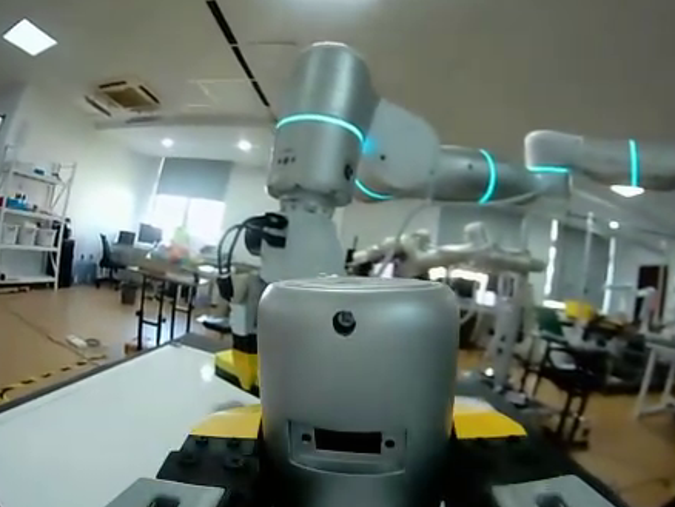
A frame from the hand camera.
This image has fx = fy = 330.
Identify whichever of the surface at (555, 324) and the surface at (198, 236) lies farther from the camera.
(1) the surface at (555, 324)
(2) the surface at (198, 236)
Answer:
(2)
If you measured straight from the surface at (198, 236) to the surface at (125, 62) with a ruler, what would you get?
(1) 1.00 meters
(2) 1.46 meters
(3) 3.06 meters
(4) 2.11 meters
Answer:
(3)
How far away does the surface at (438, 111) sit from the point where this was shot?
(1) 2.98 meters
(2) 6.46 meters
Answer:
(1)
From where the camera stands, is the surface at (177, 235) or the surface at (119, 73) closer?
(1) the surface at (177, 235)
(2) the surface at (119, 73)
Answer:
(1)
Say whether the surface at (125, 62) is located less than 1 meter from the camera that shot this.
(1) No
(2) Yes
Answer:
(1)
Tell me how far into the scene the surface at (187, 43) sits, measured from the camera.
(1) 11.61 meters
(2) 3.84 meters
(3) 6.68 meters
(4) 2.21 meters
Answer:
(4)
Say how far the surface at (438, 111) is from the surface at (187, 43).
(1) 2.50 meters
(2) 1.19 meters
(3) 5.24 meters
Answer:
(1)
